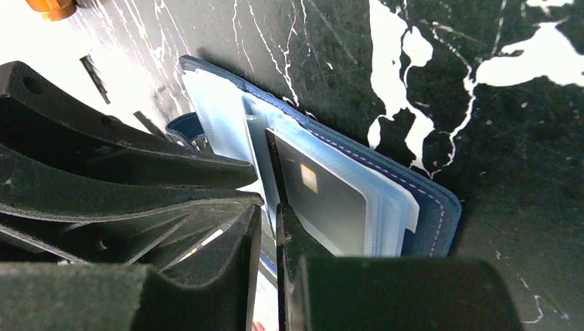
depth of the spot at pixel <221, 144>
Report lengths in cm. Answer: 19.1 cm.
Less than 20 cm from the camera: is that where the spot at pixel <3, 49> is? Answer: Nope.
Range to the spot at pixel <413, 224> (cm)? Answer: 10.3 cm.
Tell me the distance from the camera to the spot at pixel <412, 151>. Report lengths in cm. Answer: 9.6 cm.
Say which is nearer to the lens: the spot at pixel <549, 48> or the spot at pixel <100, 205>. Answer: The spot at pixel <549, 48>.
